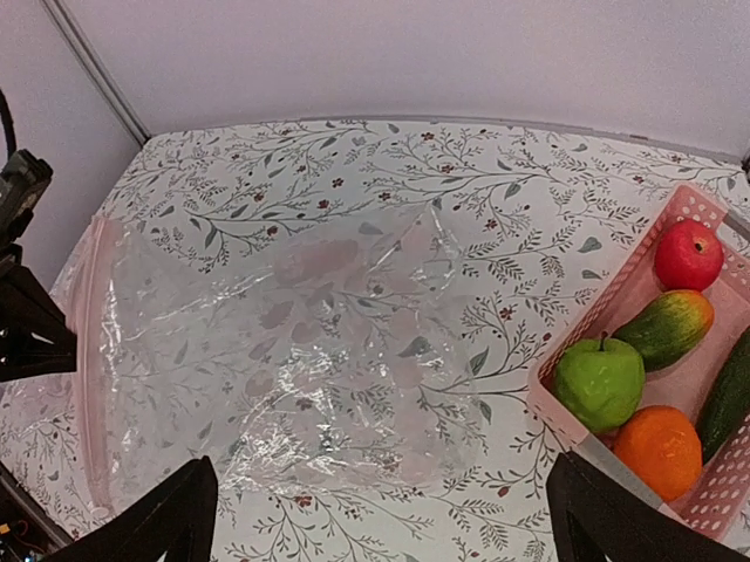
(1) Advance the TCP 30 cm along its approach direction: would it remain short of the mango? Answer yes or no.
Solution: no
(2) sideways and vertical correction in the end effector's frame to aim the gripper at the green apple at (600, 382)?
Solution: 16.5 cm to the right, 9.2 cm down
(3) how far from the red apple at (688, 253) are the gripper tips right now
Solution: about 36.7 cm
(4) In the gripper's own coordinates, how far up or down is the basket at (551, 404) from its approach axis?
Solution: 9.9 cm down
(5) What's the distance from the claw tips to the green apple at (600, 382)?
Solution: about 23.3 cm
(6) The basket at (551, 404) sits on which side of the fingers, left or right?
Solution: right
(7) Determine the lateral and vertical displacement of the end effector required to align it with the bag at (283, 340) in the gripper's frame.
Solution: 10.0 cm to the left, 14.9 cm down
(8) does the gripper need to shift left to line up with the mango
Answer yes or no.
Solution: no
